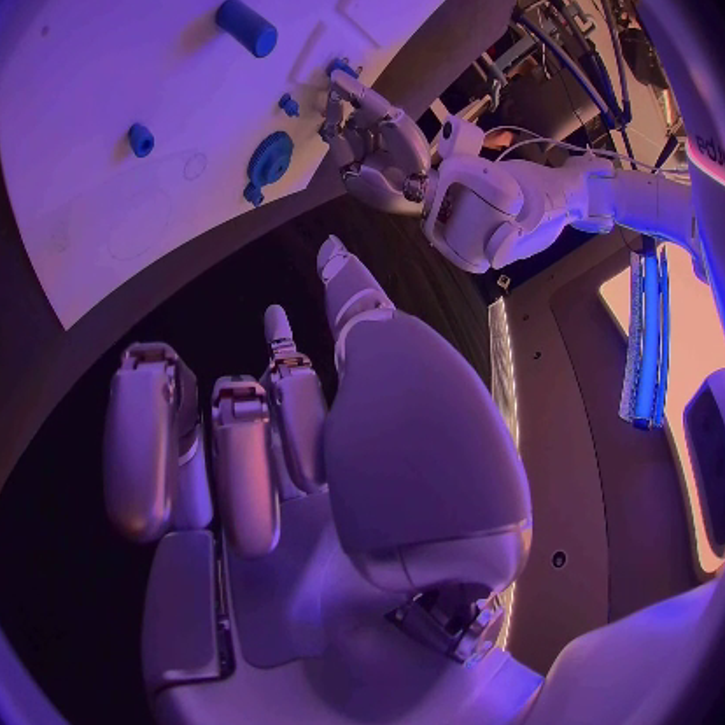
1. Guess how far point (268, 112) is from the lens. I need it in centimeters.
16
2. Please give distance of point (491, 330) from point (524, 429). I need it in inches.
51
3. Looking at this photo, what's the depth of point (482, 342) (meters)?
2.27
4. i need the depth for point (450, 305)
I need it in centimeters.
185
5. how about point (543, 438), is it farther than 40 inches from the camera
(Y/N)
Y
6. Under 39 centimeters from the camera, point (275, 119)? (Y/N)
Y
